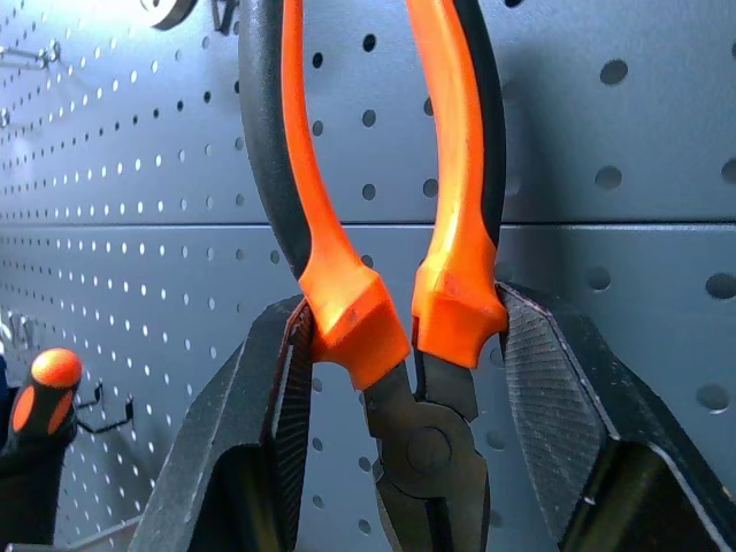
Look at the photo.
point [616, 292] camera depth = 12.1 cm
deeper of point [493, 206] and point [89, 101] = point [89, 101]
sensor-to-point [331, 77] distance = 16.4 cm
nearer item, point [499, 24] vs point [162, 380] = point [499, 24]
